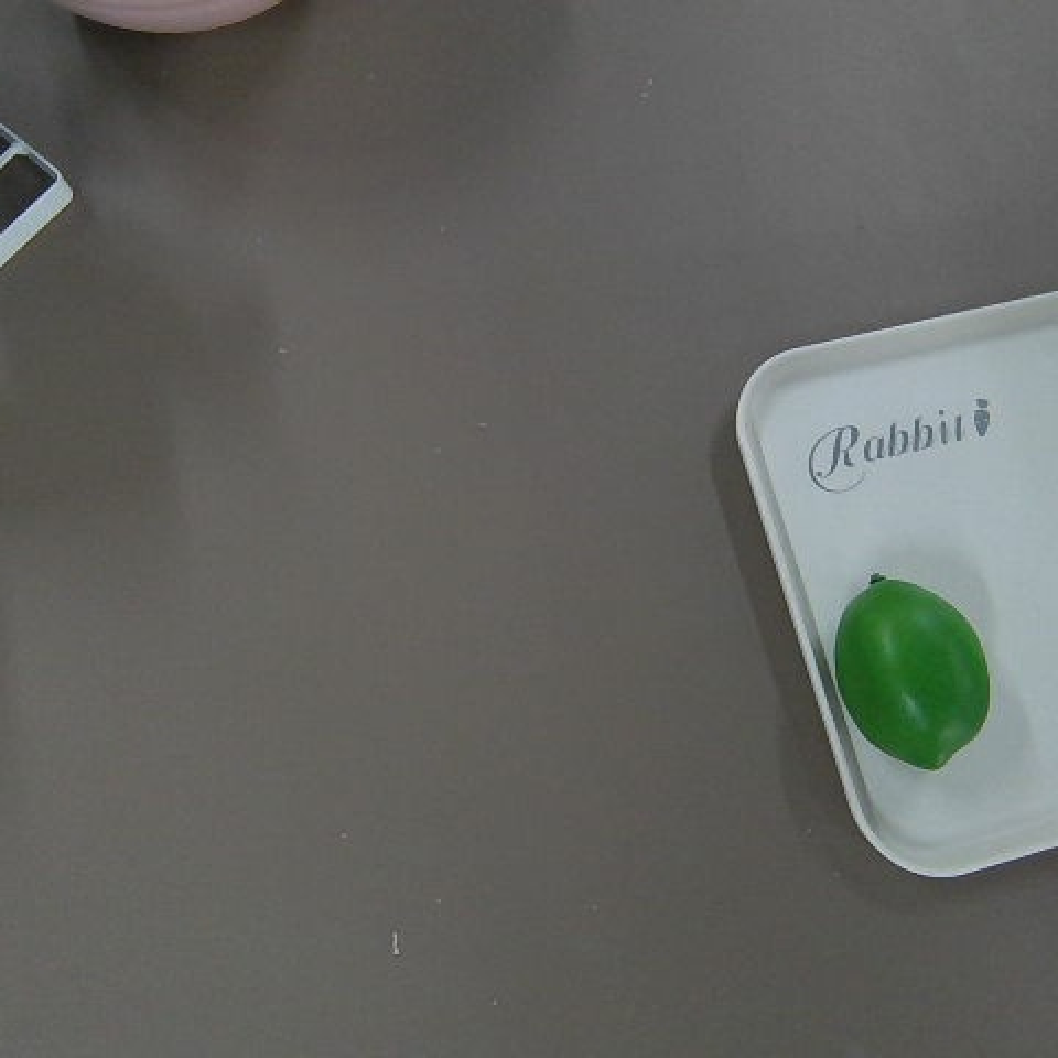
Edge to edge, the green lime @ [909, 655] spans 2.5 inches.
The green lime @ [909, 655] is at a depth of 15.0 inches.
